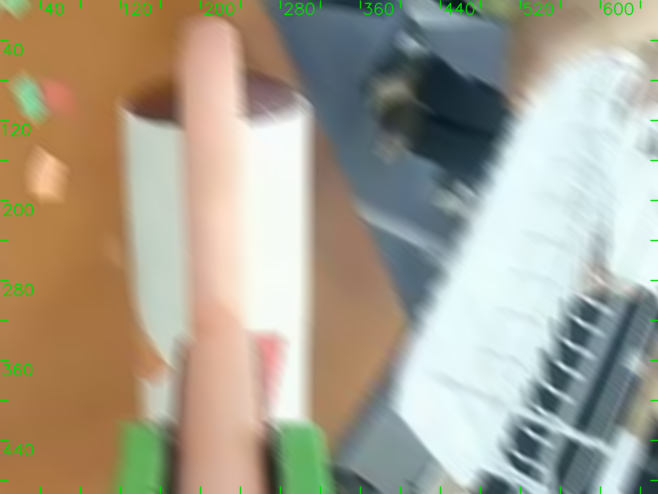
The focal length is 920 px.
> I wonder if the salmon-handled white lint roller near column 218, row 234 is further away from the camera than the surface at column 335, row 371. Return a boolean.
false
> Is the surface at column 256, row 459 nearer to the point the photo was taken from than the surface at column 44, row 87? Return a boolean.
true
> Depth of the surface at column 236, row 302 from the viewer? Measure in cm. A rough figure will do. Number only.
15
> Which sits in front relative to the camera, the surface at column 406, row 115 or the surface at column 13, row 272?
surface at column 13, row 272
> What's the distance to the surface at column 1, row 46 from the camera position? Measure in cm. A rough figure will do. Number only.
49
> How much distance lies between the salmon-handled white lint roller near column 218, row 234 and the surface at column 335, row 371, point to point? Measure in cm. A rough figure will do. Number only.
94
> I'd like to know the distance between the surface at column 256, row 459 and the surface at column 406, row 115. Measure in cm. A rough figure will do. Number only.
262
